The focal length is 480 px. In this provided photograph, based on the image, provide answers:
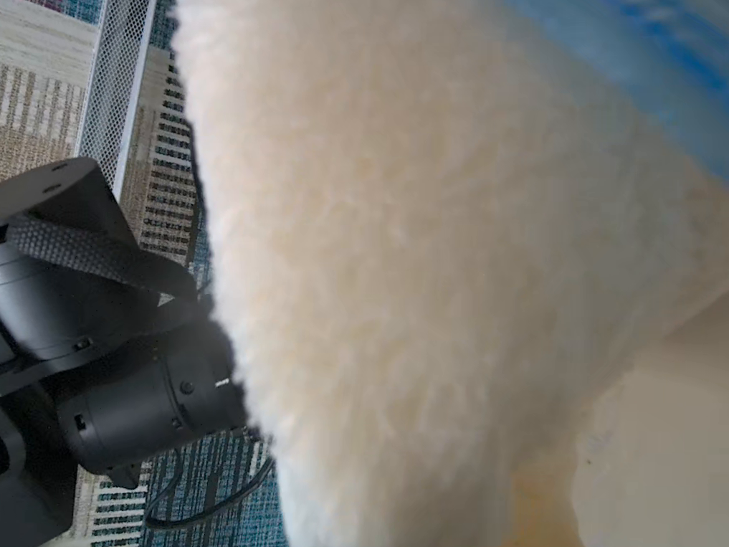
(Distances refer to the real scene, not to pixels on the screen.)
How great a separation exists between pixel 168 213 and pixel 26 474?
1.614 ft

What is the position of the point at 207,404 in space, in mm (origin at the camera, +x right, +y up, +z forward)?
(-68, -52, 205)

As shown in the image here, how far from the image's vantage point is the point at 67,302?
0.172m

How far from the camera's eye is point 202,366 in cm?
20.3

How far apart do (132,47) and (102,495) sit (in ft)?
1.743

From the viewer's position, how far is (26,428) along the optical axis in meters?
0.186

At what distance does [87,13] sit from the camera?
56.3cm

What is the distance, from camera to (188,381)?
20.2 cm

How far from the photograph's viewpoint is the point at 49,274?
6.55 inches

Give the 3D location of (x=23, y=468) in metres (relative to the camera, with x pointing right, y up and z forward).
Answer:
(-0.132, -0.070, 0.179)

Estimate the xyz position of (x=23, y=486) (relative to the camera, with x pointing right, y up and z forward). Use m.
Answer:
(-0.132, -0.076, 0.179)

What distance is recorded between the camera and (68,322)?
17.5cm

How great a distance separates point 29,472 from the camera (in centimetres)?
18.1

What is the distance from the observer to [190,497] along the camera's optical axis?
0.680 metres

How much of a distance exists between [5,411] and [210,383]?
0.254 feet

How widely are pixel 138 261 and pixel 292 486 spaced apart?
0.446 ft
